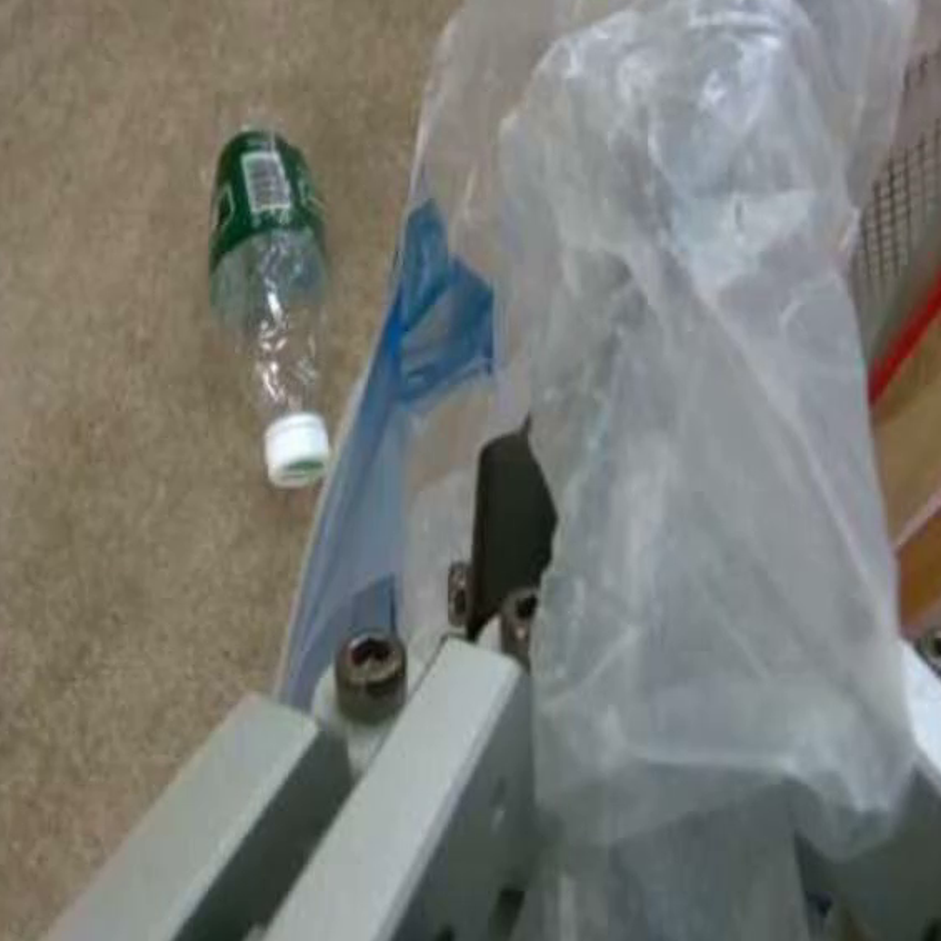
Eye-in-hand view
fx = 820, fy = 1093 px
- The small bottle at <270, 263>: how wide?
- 5.3 cm
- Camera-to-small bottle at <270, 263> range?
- 40.0 cm
